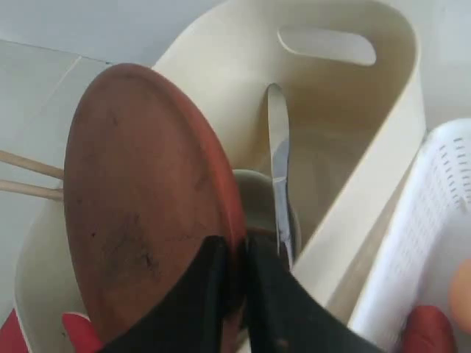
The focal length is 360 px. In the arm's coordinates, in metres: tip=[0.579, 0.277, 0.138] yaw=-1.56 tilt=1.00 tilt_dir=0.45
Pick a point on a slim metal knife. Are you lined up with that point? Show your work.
Slim metal knife: at (278, 119)
Going straight down, the gripper lands at: (324, 299)
Error right in the image ≈ -0.035 m
Error up in the image ≈ 0.144 m
Image right, in the arm's axes = (cos(yaw), sin(yaw)) = (cos(-1.56), sin(-1.56)) = (0.011, -1.000)
Image up, in the arm's axes = (-sin(yaw), cos(yaw)) = (1.000, 0.011)
Move = error right × image right + error up × image up = -0.035 × (0.011, -1.000) + 0.144 × (1.000, 0.011) = (0.144, 0.037) m
New position = tip + move = (0.579, 0.277) + (0.144, 0.037) = (0.723, 0.314) m
Distance to move = √(0.144² + 0.037²) = 0.149 m
Lined up (within 0.02 m)? 0.149 ≥ 0.02, so no
